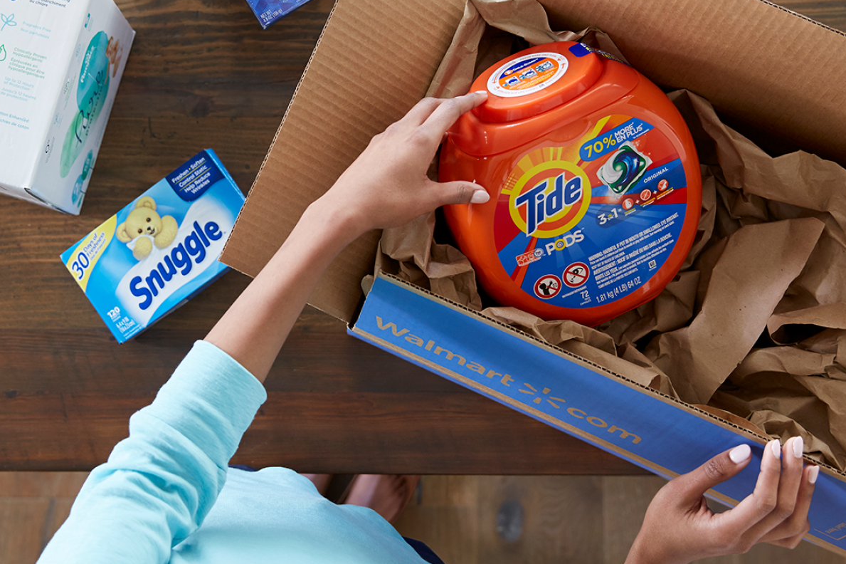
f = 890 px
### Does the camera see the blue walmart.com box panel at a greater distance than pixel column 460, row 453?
no

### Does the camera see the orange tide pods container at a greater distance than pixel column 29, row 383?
no

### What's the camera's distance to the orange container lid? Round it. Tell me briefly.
About 0.74 metres from the camera.

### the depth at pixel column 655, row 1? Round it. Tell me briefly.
The depth is 0.76 metres.

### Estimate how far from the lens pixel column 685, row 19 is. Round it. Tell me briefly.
Estimated at 0.76 metres.

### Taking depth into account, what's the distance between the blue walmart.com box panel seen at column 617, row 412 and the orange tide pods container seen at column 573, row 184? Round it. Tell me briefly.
Looks like 0.19 metres.

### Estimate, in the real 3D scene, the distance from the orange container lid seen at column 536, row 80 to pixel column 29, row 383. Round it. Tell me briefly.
Estimated: 0.58 metres.

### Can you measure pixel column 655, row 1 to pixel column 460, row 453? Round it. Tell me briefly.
Roughly 0.46 metres in a straight line.

